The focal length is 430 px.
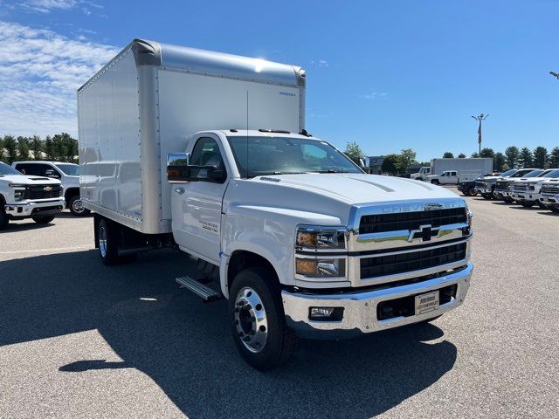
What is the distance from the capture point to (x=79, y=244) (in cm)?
1018

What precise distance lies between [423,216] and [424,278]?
543mm

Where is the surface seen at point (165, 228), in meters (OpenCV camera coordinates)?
(-1.46, 0.24, 5.54)

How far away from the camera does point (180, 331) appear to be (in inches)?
183

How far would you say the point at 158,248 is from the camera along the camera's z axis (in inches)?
267

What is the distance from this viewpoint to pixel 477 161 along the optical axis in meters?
45.5

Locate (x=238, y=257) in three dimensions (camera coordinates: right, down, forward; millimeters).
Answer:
(-391, 449, 4082)

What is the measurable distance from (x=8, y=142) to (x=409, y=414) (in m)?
53.9

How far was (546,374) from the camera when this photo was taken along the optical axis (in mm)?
3619

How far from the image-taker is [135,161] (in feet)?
18.8

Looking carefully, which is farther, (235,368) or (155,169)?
(155,169)

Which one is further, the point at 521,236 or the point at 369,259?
the point at 521,236

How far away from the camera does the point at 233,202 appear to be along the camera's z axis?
13.5ft

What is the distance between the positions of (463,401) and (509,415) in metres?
0.31

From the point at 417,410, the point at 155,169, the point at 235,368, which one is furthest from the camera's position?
the point at 155,169

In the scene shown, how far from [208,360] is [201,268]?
1.38 meters

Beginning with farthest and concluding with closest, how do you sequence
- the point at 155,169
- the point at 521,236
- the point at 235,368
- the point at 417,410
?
the point at 521,236
the point at 155,169
the point at 235,368
the point at 417,410

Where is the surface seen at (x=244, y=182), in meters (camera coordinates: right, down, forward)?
(-0.33, -0.26, 4.08)

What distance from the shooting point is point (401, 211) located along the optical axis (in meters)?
3.35

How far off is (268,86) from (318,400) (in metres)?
4.35

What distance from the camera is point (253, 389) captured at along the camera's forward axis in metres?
3.41

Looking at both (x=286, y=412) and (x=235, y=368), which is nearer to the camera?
(x=286, y=412)

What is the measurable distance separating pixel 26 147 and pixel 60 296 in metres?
50.7
